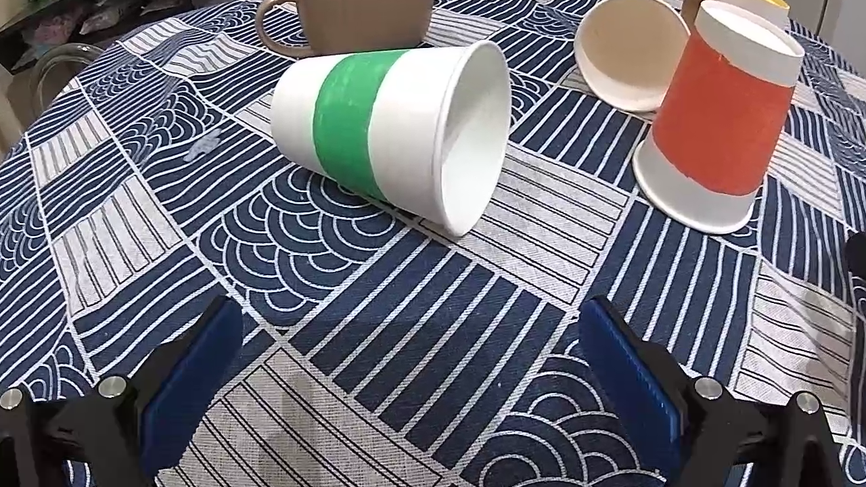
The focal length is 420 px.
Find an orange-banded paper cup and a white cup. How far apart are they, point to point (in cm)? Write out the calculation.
Orange-banded paper cup: at (704, 155), depth ≈ 14.6 cm
White cup: at (411, 128), depth ≈ 13.6 cm
Offset across the image ≈ 12.7 cm
Depth offset = 14.6 − 13.6 = 1.0 cm
Straight-line distance = √(offset across the image² + depth offset²) = √(12.7² + 1.0²) = 12.7 cm
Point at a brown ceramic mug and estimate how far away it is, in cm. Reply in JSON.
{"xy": [362, 0], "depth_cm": 23.6}
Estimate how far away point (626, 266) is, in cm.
15.5
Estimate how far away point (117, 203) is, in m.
0.197
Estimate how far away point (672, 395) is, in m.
0.063
